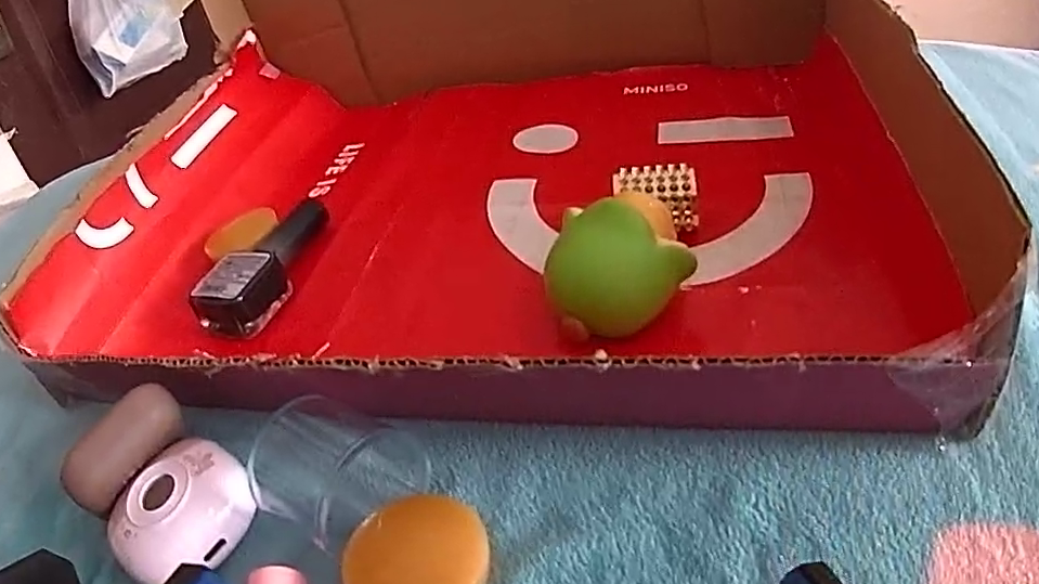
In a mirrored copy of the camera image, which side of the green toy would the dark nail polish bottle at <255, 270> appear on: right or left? right
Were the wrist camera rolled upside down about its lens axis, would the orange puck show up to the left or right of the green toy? right
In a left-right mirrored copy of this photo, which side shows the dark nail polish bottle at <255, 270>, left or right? right
